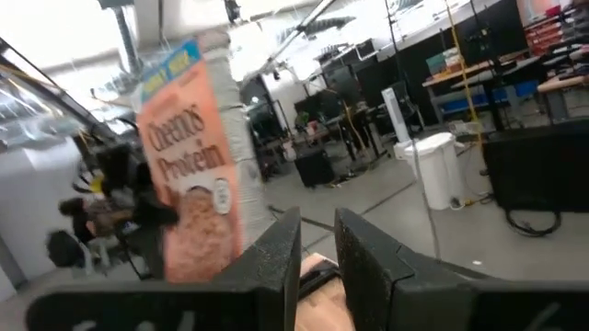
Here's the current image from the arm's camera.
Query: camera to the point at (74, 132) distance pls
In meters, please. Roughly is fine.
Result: 4.9
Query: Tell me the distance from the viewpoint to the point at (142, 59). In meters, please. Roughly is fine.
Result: 4.1
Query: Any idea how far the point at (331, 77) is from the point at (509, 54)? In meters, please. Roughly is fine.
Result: 3.0
